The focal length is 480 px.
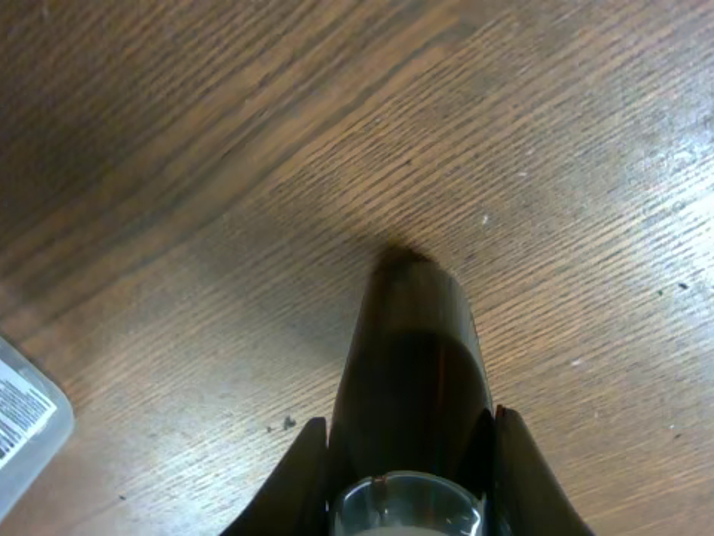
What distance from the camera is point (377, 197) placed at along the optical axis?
14.1cm

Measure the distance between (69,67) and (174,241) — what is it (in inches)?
2.15

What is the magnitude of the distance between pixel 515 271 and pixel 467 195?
29mm

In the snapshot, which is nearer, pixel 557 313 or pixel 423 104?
pixel 423 104

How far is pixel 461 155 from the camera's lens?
0.133 metres

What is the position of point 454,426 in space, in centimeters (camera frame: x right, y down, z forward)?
(1.7, 2.7, 8.2)

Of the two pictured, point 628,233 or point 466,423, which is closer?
point 466,423

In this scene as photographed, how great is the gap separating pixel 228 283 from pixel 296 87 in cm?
6.6

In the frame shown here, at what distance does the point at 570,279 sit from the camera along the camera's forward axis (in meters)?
0.146

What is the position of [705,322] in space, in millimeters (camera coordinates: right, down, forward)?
(112, 17, 147)

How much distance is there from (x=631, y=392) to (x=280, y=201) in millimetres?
134

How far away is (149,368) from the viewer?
177 mm

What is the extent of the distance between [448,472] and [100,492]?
0.193 m

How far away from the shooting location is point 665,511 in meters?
0.184

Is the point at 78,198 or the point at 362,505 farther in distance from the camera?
the point at 78,198

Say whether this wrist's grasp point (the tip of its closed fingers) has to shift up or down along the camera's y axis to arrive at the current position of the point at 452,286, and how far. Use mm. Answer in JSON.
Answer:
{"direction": "up", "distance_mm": 29}

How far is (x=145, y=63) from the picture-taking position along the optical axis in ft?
0.432

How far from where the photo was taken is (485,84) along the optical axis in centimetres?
12.5

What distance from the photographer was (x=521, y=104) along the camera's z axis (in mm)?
126

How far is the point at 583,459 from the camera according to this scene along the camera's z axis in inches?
6.93

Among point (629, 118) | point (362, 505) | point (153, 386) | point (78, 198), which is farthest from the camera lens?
point (153, 386)

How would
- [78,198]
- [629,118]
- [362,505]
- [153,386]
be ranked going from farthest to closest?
[153,386]
[78,198]
[629,118]
[362,505]

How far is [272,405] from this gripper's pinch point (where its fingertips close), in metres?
0.093

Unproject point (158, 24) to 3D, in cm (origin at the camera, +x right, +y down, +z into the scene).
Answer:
(-5.1, -6.3, 12.7)

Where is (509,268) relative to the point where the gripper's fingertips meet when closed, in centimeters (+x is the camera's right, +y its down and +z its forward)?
(4.2, -3.4, 5.2)

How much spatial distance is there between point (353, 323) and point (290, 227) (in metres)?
0.038

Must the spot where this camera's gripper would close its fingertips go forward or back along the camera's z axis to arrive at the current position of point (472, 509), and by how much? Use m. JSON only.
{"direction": "back", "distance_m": 0.027}
